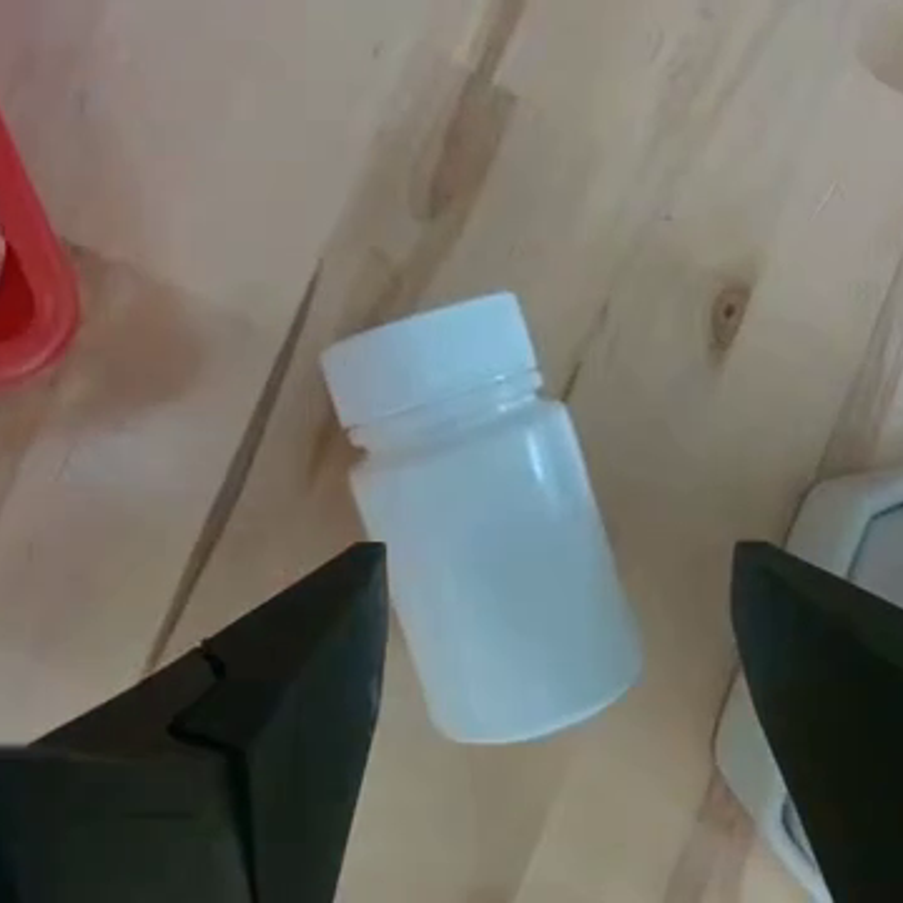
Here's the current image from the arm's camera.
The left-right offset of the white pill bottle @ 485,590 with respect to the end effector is 13mm to the left.
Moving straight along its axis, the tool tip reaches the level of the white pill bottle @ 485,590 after 17mm.
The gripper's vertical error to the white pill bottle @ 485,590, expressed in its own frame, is 11mm down.
